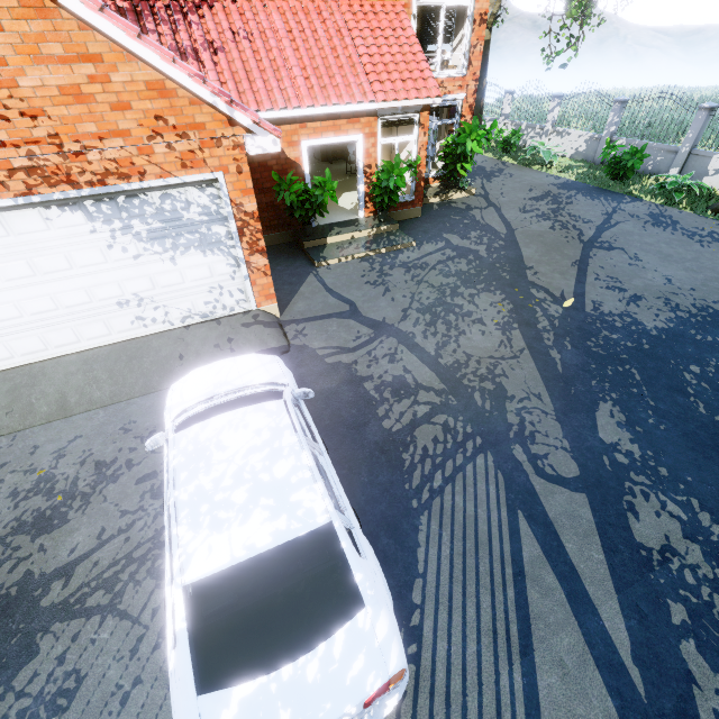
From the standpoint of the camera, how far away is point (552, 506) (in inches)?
171

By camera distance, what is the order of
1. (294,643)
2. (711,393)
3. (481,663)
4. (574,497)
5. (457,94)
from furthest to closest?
(457,94)
(711,393)
(574,497)
(481,663)
(294,643)

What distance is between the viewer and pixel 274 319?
743 centimetres

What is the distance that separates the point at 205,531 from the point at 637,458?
531cm

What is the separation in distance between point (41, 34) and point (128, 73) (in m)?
0.86

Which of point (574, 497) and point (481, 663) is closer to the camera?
point (481, 663)

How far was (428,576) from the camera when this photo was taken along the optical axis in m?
3.80

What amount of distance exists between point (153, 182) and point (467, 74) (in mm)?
11773

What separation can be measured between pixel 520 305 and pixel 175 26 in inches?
403

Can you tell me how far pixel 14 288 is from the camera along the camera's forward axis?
221 inches

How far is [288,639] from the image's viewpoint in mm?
2572

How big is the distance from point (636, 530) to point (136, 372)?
755 cm

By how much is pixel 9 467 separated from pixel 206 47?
9.50m

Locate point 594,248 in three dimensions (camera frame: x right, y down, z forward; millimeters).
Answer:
(6429, -3023, 9820)

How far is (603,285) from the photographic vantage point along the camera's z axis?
8289mm

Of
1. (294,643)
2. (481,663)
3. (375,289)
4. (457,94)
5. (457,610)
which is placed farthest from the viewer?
(457,94)

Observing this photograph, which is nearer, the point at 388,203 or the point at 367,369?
the point at 367,369

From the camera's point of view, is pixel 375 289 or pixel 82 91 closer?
pixel 82 91

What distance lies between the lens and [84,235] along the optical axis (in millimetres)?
5574

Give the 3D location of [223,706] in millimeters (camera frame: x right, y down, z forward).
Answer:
(-882, 2239, 2322)

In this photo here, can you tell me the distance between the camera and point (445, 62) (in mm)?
13227

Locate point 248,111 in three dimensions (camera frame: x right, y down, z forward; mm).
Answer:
(-1621, -3628, 5266)

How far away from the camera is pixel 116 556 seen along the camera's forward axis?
4.06 meters
